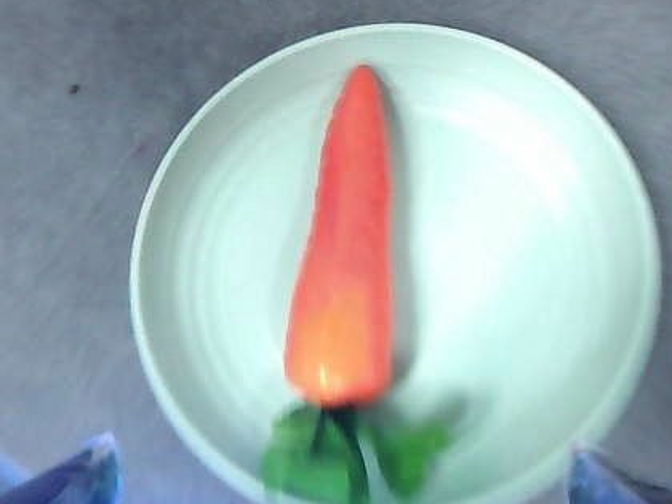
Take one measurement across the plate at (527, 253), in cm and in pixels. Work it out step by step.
Real span ≈ 19.6 cm
Opposite edges: (132, 280), (658, 280)
Span in pixels = 658 − 132 = 526 px
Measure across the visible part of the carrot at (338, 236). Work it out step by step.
Real span ≈ 12.1 cm
Opposite edges: (338, 99), (338, 405)
Span in pixels = 405 − 99 = 306 px
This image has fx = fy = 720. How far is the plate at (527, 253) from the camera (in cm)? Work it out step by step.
Depth = focal length × real span ÷ span in pixels = 720 × 19.6 ÷ 526 = 26.8 cm
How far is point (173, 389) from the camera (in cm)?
27.5
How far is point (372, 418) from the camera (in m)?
0.285
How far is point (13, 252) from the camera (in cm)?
31.5
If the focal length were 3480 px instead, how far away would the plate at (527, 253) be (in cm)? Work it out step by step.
Depth = focal length × real span ÷ span in pixels = 3480 × 19.6 ÷ 526 = 129.7 cm
